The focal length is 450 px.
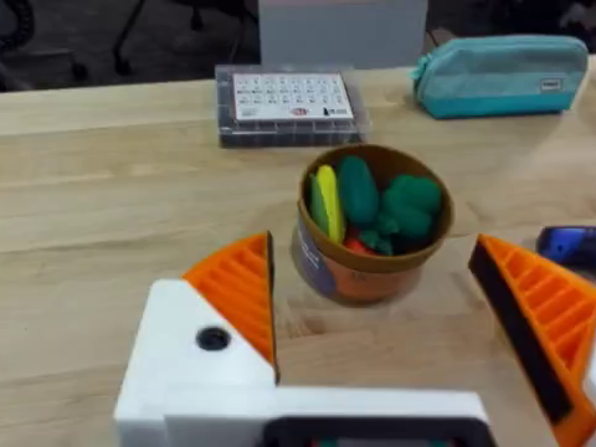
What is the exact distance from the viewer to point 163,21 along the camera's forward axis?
2135mm

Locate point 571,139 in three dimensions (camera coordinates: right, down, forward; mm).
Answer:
(324, -99, 565)

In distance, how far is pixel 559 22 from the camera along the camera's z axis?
7.284 feet

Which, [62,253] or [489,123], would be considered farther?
[489,123]

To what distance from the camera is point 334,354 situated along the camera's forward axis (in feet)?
1.420

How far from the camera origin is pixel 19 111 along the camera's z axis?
0.463 metres

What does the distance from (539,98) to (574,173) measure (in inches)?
3.76

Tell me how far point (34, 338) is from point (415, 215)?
0.356 metres

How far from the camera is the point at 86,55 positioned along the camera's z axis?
1.983 metres

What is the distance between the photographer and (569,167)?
1.813 ft

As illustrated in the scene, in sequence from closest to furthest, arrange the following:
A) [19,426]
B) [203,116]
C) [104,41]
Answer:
[19,426] < [203,116] < [104,41]

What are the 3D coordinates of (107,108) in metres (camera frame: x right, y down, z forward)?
(-0.208, -0.126, 0.481)

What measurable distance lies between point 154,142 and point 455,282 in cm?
34.9

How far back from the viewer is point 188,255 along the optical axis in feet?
1.448

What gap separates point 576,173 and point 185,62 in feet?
6.020

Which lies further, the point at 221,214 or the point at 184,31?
the point at 184,31

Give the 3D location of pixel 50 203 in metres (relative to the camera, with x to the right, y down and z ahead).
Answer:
(-0.249, -0.021, 0.438)

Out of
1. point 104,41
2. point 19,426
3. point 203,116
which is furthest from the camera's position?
point 104,41

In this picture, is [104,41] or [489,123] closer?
[489,123]

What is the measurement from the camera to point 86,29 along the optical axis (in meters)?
2.059

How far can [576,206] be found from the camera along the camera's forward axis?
53.3 centimetres

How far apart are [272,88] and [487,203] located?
26.9 centimetres

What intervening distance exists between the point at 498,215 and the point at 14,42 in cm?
179.1
